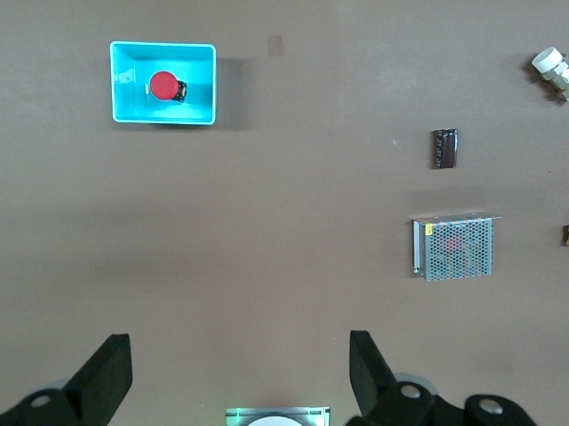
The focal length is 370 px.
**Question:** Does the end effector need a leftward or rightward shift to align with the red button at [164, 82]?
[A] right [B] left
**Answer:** B

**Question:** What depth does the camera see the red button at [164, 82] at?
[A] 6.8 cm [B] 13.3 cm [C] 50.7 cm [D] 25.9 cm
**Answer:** C

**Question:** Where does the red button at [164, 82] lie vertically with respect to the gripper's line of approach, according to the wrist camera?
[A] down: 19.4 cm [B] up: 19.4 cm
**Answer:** B

